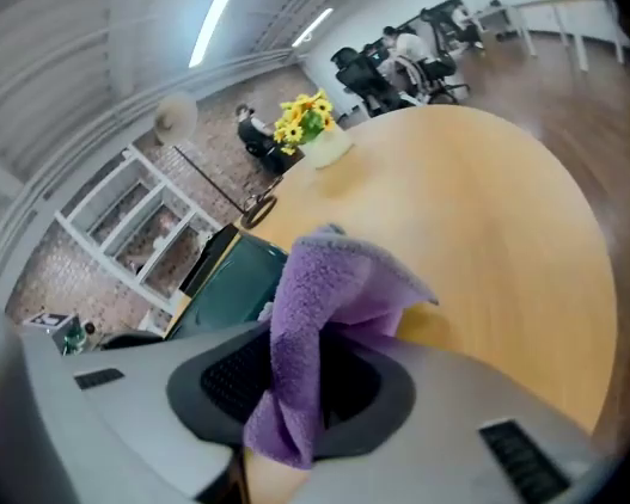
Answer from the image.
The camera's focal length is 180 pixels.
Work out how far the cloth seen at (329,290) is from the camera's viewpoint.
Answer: 0.08 meters
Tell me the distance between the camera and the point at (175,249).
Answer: 1.90 meters
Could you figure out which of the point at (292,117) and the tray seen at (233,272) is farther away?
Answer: the point at (292,117)
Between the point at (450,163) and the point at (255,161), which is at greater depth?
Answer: the point at (255,161)
